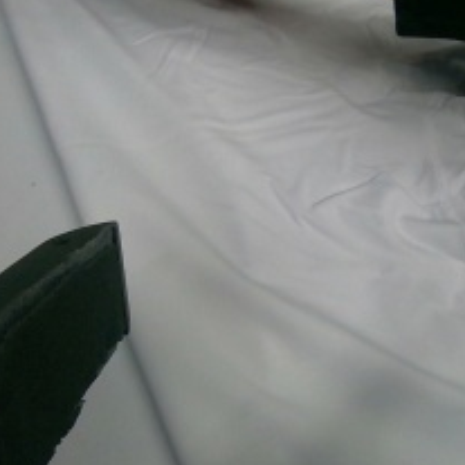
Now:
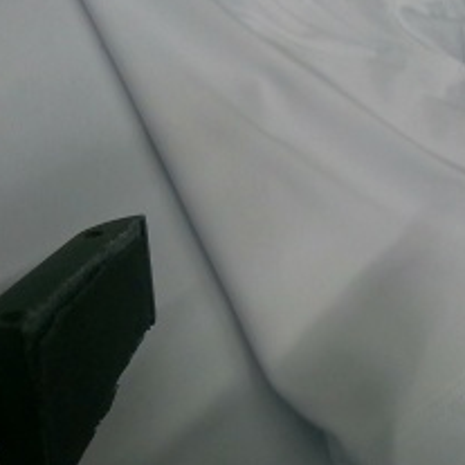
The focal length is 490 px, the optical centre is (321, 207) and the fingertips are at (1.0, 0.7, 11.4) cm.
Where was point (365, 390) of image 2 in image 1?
out of view
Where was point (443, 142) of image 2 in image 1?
[457, 364]
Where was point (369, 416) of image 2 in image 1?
out of view
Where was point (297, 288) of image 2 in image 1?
out of view
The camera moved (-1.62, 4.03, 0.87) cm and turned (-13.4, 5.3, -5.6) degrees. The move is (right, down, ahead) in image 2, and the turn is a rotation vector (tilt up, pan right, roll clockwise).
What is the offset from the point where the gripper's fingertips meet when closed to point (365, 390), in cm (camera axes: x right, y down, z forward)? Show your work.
In image 1: out of view, so can't triangulate
Depth ≈ 12.2 cm
Right of the camera = (x − centre x) × depth ÷ focal length = (365 − 321) × 12.2 ÷ 490 = 1.1 cm
Down from the camera = (y − centre y) × depth ÷ focal length = (390 − 207) × 12.2 ÷ 490 = 4.6 cm
From the fingertips = (right, down, depth) − fingertips = (1.1, 4.6, 12.2) − (1.0, 0.7, 11.4) = (0.1, 3.9, 0.8) cm
If I closed now, would that point be between the fingertips? no
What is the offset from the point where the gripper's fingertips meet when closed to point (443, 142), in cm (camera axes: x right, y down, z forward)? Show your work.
In image 1: (457, 364)
Lens distortion: small
Without the rotation = (457, 364) rotated by (13.4, -5.3, 5.6) degrees = (395, 252)
Parallax in y = 252 − 142 = 110 px
Pixels from centre = 252 − 207 = 45 px
Depth = (focal length × move down − pixels from centre × move ahead) ÷ parallax = (490 × 4.03 − 45 × 0.87) ÷ 110 = (1974.7 − 39.15) ÷ 110 = 1935.55 ÷ 110 = 17.6 cm
Right of the camera = (x − centre x) × depth ÷ focal length = (443 − 321) × 17.6 ÷ 490 = 4.4 cm
Down from the camera = (y − centre y) × depth ÷ focal length = (142 − 207) × 17.6 ÷ 490 = -2.3 cm
From the fingertips = (right, down, depth) − fingertips = (4.4, -2.3, 17.6) − (1.0, 0.7, 11.4) = (3.4, -3.0, 6.2) cm
If I closed now, would that point be between the fingertips? no
